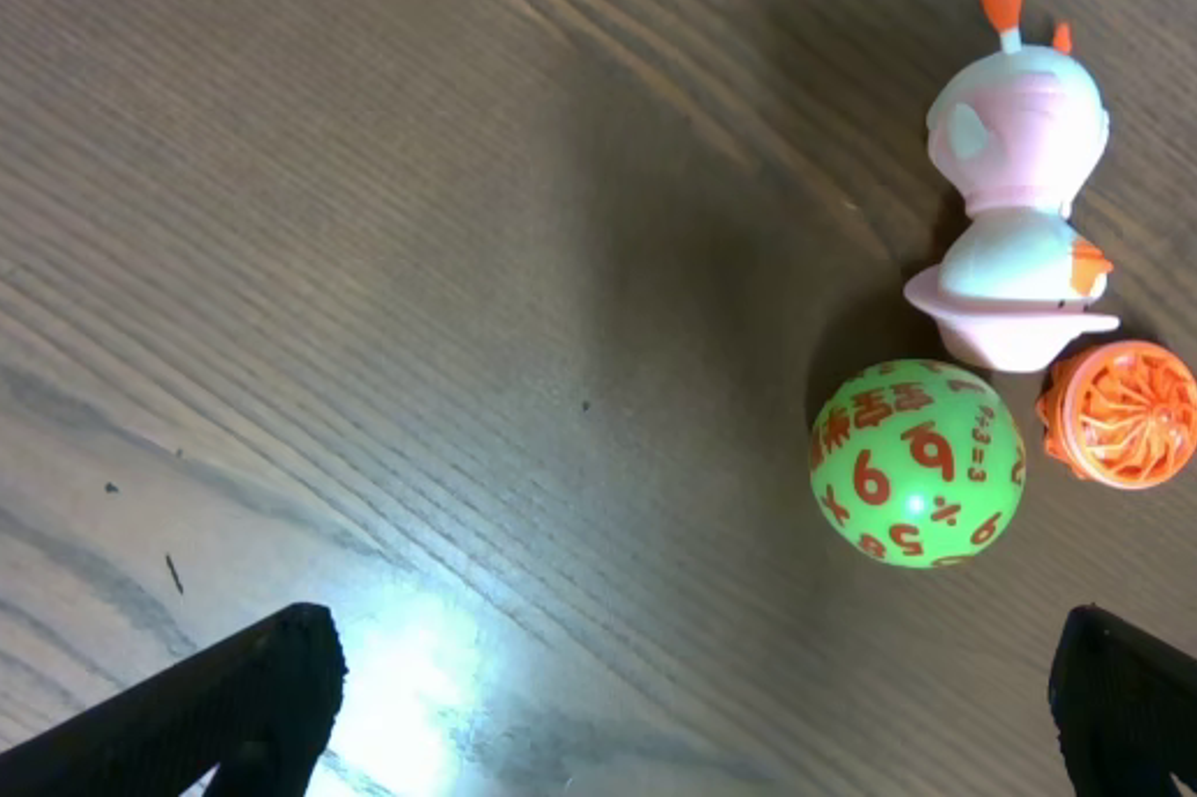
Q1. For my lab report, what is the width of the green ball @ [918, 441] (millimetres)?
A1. Maybe 61 millimetres.

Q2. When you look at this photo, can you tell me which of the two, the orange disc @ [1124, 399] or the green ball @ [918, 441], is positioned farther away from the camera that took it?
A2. The orange disc is further.

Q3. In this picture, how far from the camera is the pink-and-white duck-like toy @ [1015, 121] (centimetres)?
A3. I'd say 23.4 centimetres.

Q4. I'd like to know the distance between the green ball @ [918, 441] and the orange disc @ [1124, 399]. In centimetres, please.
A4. Somewhere around 10.1 centimetres.

